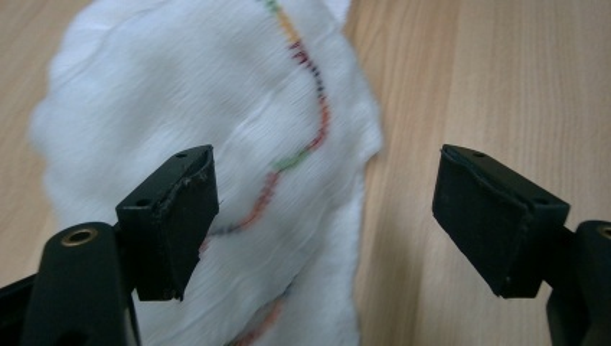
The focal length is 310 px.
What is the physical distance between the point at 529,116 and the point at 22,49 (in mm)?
276

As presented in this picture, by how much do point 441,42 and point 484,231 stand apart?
121mm

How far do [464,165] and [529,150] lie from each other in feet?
0.24

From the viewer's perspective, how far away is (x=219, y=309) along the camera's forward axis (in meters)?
0.12

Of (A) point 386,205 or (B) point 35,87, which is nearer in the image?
(A) point 386,205

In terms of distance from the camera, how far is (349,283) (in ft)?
0.39

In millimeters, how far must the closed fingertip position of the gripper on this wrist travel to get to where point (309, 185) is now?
23

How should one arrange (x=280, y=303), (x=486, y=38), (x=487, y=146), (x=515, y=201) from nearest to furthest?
1. (x=515, y=201)
2. (x=280, y=303)
3. (x=487, y=146)
4. (x=486, y=38)

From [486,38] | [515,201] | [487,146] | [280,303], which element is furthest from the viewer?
[486,38]

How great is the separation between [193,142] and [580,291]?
0.12 m

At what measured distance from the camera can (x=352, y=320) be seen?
0.11 meters

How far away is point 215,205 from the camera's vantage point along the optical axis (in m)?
0.10

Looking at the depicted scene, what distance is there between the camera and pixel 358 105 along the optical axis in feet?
0.47

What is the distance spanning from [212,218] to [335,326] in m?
0.06

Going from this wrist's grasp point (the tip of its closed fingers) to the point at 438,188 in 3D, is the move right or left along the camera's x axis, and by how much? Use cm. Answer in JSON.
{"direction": "right", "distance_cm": 3.8}

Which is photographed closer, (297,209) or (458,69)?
(297,209)

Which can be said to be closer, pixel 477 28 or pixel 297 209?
pixel 297 209

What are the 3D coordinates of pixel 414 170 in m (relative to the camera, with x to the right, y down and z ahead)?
(0.047, -0.001, 0.135)

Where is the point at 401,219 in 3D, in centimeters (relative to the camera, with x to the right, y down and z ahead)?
(3.9, 1.9, 12.6)

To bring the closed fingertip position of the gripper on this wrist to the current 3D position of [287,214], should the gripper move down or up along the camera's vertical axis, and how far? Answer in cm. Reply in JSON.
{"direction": "down", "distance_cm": 2.1}

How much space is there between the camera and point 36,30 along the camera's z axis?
188 mm

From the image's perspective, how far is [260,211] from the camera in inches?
4.94

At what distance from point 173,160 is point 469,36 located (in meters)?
0.16

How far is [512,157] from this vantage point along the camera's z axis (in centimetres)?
13.4

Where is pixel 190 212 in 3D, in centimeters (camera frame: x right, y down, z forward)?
(-3.0, 1.0, 8.1)

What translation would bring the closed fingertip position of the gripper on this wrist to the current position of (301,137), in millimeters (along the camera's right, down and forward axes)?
(-6, -10, 24)

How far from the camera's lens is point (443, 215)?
0.320ft
